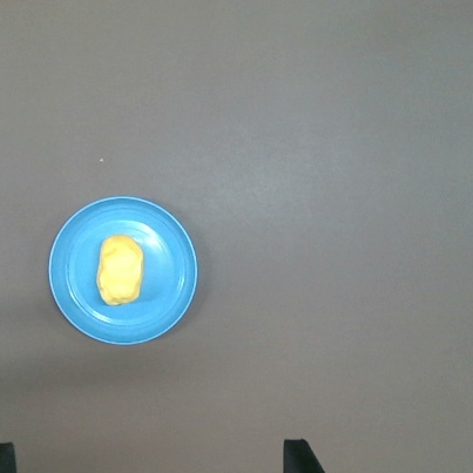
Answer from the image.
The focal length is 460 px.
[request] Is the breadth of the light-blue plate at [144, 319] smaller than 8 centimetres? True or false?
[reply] False
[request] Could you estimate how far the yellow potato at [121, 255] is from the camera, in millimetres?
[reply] 573 millimetres
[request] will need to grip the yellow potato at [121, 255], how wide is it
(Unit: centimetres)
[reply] 5.5 centimetres
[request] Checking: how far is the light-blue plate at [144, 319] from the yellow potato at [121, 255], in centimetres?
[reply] 10.1 centimetres
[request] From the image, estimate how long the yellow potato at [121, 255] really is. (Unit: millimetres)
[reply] 87 millimetres
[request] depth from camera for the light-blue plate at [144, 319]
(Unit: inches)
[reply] 24.4 inches
